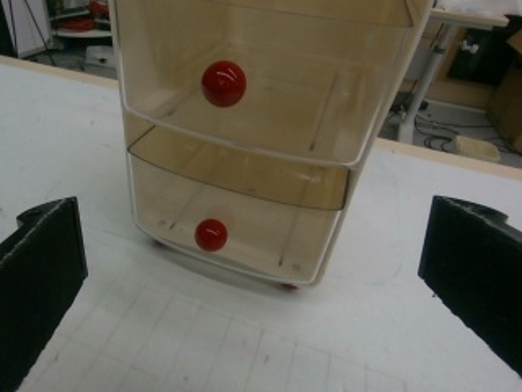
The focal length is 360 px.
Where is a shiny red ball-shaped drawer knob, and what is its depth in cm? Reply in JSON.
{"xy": [209, 232], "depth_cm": 18.1}
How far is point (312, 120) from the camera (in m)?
0.148
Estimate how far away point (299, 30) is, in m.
0.133
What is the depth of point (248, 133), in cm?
15.9
